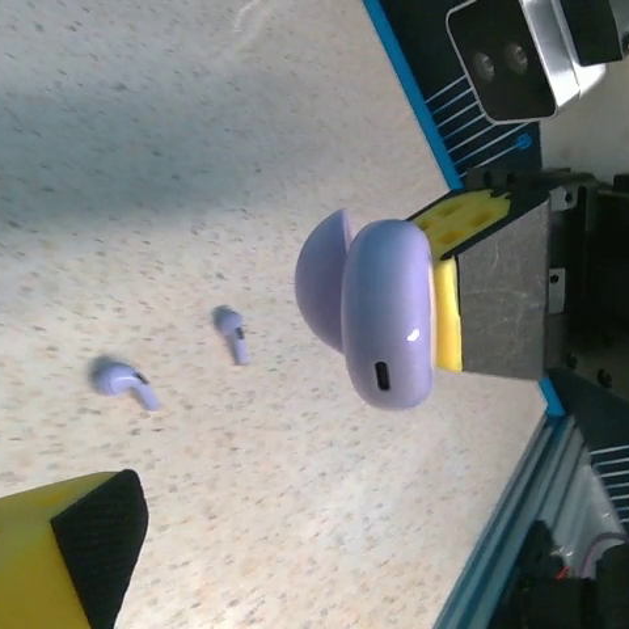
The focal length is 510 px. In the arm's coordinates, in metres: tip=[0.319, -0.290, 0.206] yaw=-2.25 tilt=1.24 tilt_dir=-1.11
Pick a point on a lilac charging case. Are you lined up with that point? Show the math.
Lilac charging case: at (384, 315)
Spot straight below the gripper: (22, 566)
Offset right in the picture ≈ 0.000 m
Offset up in the picture ≈ 0.041 m
Picture right, in the arm's axes = (cos(yaw), sin(yaw)) = (cos(-2.25), sin(-2.25)) = (-0.628, -0.778)
Picture up, in the arm's axes = (-sin(yaw), cos(yaw)) = (0.778, -0.628)
Move = offset right × picture right + offset up × picture up = 0.000 × (-0.628, -0.778) + 0.041 × (0.778, -0.628) = (0.032, -0.026) m
Target = tip + move = (0.319, -0.290) + (0.032, -0.026) = (0.351, -0.316) m
Length of the move = √(0.032² + (-0.026)²) = 0.041 m
Lined up (within 0.02 m)? 0.041 ≥ 0.02, so no
